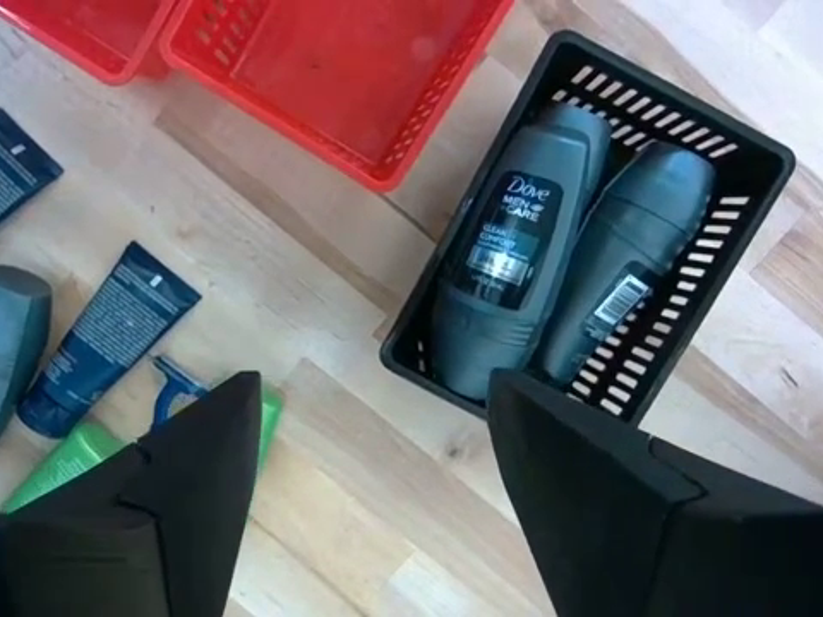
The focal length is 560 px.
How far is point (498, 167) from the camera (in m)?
0.22
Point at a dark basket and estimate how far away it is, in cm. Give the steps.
Pixel: (714, 180)
Edge pixels: (466, 192), (702, 320)
Size in the image = √((702 - 466)² + (320 - 192)²) = 268 px
Actual size ≈ 11.2 cm
Depth = focal length × actual size / size in the image = 560 × 11.2 / 268 = 23.4 cm
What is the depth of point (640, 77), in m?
0.22
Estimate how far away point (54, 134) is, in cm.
28.6
